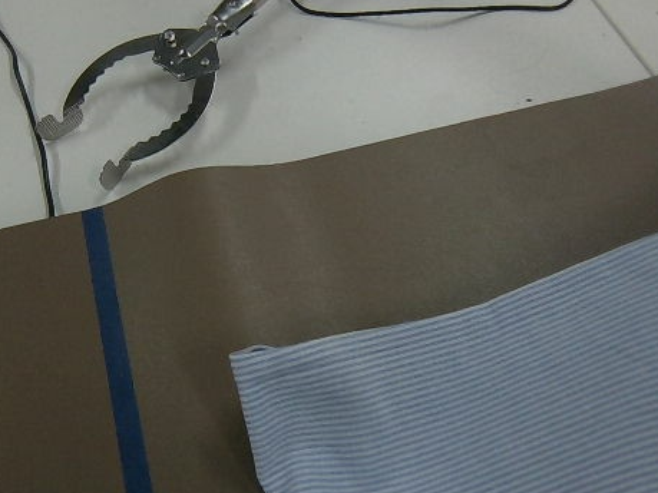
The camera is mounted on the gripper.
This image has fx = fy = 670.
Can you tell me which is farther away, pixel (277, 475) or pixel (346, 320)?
pixel (346, 320)
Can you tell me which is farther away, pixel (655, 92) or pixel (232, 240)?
pixel (655, 92)
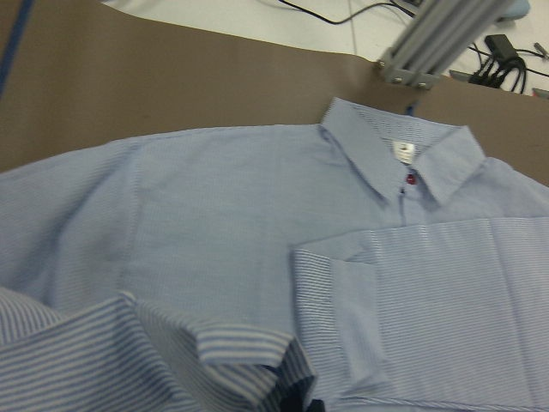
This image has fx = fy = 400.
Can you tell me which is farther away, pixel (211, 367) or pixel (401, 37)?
pixel (401, 37)
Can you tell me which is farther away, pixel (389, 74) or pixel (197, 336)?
pixel (389, 74)
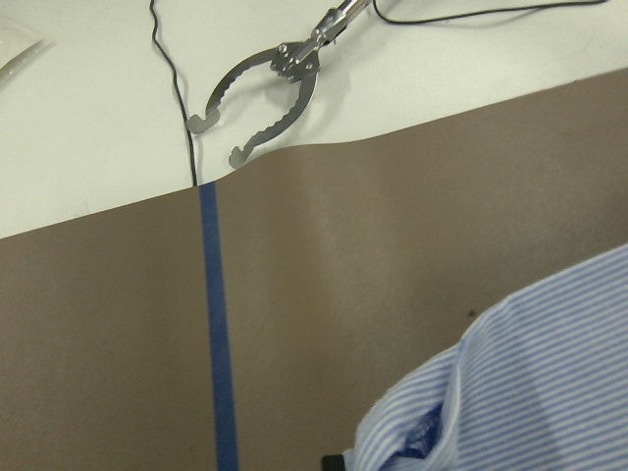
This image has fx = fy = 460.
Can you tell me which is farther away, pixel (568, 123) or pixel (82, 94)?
pixel (82, 94)
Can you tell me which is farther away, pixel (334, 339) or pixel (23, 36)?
pixel (23, 36)
